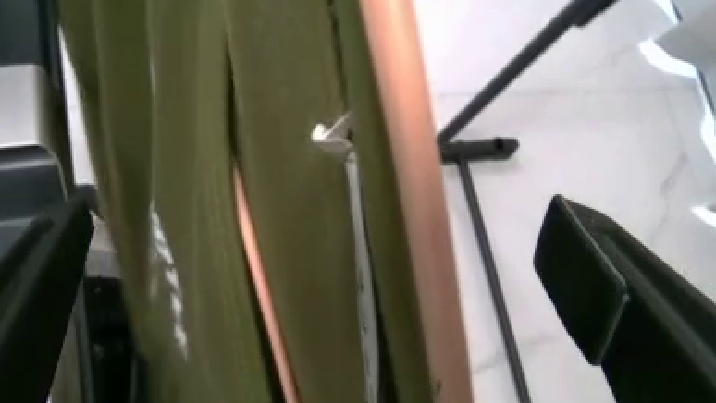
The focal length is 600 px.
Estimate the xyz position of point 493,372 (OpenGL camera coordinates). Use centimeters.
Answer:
(24.4, -31.6, -112.8)

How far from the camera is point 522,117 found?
1351 mm

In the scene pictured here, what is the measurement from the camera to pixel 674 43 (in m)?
1.508

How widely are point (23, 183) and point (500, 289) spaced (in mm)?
1005

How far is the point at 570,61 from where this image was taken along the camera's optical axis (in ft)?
4.732

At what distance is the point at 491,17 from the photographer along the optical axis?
1.410m

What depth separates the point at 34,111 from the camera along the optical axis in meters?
0.305

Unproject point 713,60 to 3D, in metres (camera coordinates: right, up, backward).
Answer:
(0.797, 0.319, -1.491)

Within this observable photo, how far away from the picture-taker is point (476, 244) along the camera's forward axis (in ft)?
3.959

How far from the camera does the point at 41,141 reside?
302 mm

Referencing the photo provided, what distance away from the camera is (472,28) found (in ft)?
4.541

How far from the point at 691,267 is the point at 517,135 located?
0.454 metres

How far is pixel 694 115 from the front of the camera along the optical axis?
4.900ft

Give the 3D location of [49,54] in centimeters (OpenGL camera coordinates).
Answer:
(-17.9, 8.6, -32.7)
